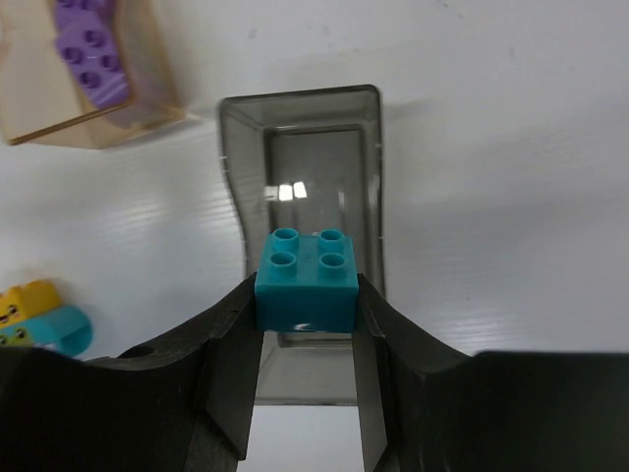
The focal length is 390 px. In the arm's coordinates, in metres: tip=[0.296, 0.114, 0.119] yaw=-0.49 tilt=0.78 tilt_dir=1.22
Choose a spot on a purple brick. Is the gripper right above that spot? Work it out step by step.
Purple brick: pixel (85, 44)
Going straight down, the gripper lands at: (308, 282)
Offset right in the picture ~ -0.138 m
Offset up in the picture ~ 0.118 m
Picture right, in the arm's axes = (cos(yaw), sin(yaw)) = (cos(-0.49), sin(-0.49)) = (0.882, -0.471)
Picture up, in the arm's axes = (-sin(yaw), cos(yaw)) = (0.471, 0.882)
Move = offset right * picture right + offset up * picture up = -0.138 * (0.882, -0.471) + 0.118 * (0.471, 0.882) = (-0.066, 0.169) m
New position = tip + move = (0.296, 0.114) + (-0.066, 0.169) = (0.230, 0.283) m
Length of the move = sqrt((-0.066)**2 + 0.169**2) = 0.181 m
Lined up (within 0.02 m)? 0.181 >= 0.02, so no
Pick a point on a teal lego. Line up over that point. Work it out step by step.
Teal lego: pixel (307, 280)
Going straight down, the gripper lands at: (308, 282)
Offset right in the picture ~ 0.004 m
Offset up in the picture ~ 0.007 m
Picture right, in the arm's axes = (cos(yaw), sin(yaw)) = (cos(-0.49), sin(-0.49)) = (0.882, -0.471)
Picture up, in the arm's axes = (-sin(yaw), cos(yaw)) = (0.471, 0.882)
Move = offset right * picture right + offset up * picture up = 0.004 * (0.882, -0.471) + 0.007 * (0.471, 0.882) = (0.007, 0.004) m
New position = tip + move = (0.296, 0.114) + (0.007, 0.004) = (0.303, 0.118) m
Length of the move = sqrt(0.007**2 + 0.004**2) = 0.008 m
Lined up already (within 0.02 m)? 0.008 < 0.02, so yes
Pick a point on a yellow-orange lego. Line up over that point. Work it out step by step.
Yellow-orange lego: pixel (27, 302)
Going straight down, the gripper lands at: (308, 282)
Offset right in the picture ~ -0.207 m
Offset up in the picture ~ -0.037 m
Picture right, in the arm's axes = (cos(yaw), sin(yaw)) = (cos(-0.49), sin(-0.49)) = (0.882, -0.471)
Picture up, in the arm's axes = (-sin(yaw), cos(yaw)) = (0.471, 0.882)
Move = offset right * picture right + offset up * picture up = -0.207 * (0.882, -0.471) + (-0.037) * (0.471, 0.882) = (-0.200, 0.065) m
New position = tip + move = (0.296, 0.114) + (-0.200, 0.065) = (0.096, 0.179) m
Length of the move = sqrt((-0.200)**2 + 0.065**2) = 0.210 m
Lined up already (within 0.02 m)? 0.210 >= 0.02, so no
